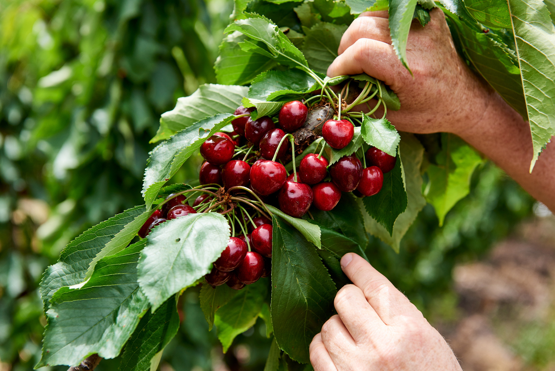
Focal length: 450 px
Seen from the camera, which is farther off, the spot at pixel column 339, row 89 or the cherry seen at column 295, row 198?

the spot at pixel column 339, row 89

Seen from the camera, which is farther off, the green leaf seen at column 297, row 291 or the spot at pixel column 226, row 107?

the spot at pixel column 226, row 107

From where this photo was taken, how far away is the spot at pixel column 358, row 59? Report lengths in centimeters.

about 37.3 centimetres

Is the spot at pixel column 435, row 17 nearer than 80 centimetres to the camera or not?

yes

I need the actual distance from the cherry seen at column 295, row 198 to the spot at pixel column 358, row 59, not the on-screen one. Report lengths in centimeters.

about 13.3 centimetres

